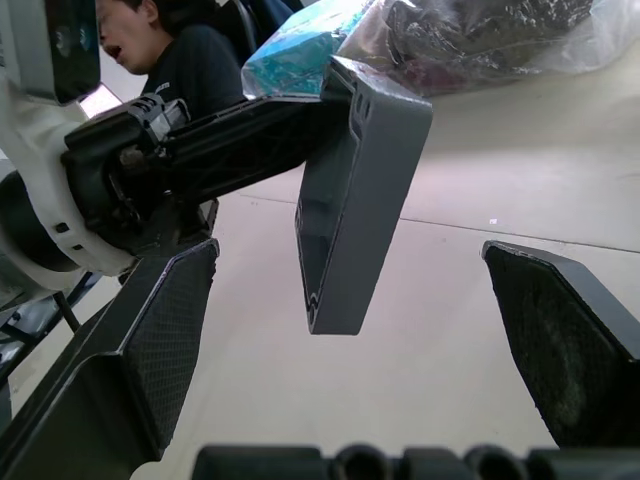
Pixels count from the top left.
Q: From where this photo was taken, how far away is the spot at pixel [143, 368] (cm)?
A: Roughly 6.4 centimetres.
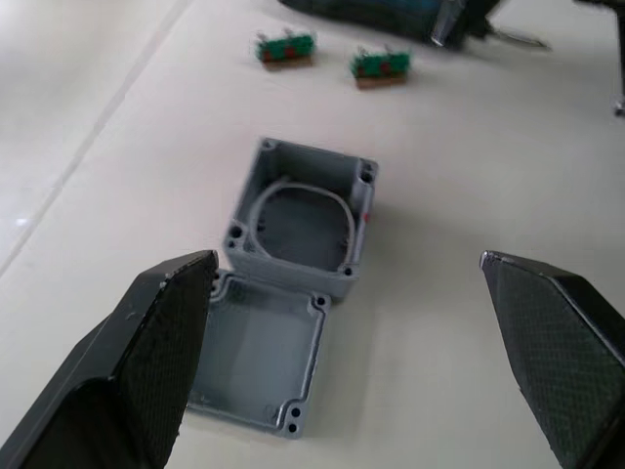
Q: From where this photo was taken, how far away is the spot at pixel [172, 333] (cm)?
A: Roughly 7.0 centimetres.
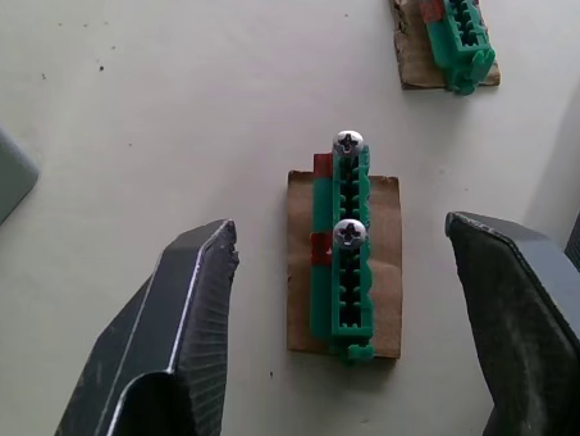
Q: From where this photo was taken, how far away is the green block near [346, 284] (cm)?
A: Roughly 10.6 centimetres.
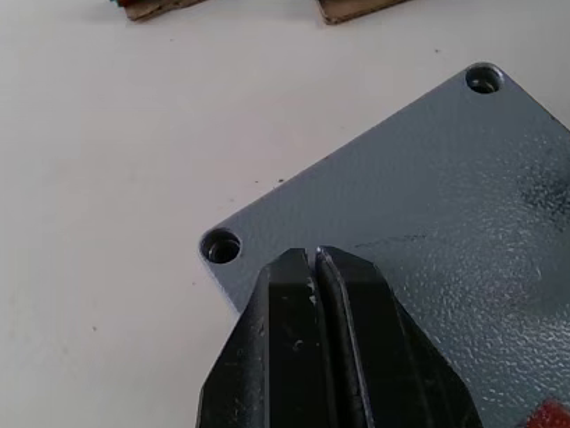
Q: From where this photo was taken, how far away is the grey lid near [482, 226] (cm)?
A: Roughly 10.8 centimetres.
